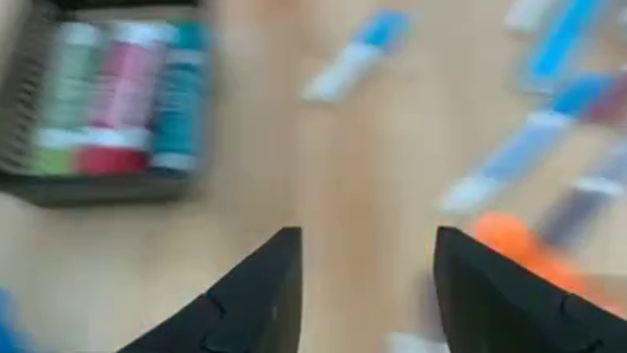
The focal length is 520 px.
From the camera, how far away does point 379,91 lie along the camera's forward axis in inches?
12.50

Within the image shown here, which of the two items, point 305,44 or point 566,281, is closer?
point 566,281

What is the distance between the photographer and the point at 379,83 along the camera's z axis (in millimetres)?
320

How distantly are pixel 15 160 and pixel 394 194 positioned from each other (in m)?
0.20

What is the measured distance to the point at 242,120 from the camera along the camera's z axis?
0.31 meters

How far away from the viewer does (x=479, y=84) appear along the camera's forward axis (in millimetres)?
318

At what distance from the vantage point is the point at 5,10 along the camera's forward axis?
36.4 cm

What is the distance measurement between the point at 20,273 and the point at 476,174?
244mm

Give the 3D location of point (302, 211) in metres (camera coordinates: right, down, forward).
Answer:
(-0.006, 0.019, 0.280)

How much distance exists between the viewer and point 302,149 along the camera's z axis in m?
0.30

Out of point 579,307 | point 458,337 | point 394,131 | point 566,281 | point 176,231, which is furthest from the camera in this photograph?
point 394,131

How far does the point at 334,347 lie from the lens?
245 mm

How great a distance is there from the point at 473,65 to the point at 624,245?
136 millimetres

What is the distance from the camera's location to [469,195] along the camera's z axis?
0.28 m

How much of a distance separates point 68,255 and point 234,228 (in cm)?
8.6

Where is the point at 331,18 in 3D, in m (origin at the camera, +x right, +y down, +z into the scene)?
(0.012, -0.106, 0.350)

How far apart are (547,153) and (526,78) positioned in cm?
5.5

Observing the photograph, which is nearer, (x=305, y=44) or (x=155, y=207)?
(x=155, y=207)

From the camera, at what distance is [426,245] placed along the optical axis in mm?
268

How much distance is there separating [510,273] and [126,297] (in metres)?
0.22

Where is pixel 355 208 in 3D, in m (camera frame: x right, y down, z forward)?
(0.022, 0.017, 0.279)

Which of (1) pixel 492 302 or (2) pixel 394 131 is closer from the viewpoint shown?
(1) pixel 492 302

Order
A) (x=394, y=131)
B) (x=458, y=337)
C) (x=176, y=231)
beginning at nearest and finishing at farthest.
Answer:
(x=458, y=337) → (x=176, y=231) → (x=394, y=131)
